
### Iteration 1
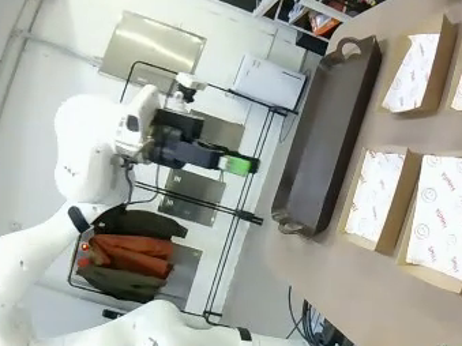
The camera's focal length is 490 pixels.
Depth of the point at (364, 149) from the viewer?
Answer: ~0.75 m
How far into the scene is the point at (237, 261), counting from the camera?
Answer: ~4.38 m
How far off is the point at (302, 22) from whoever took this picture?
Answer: ~3.55 m

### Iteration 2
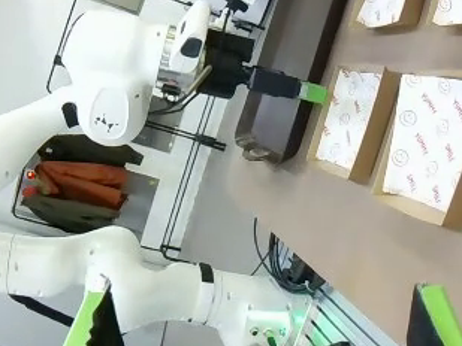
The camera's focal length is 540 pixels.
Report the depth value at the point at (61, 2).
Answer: ~3.87 m
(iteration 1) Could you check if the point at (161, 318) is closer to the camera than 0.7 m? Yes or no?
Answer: no
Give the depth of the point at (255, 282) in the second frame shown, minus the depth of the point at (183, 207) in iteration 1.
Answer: -3.23 m
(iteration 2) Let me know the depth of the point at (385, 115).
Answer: ~0.64 m
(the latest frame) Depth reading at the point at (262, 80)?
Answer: ~0.70 m
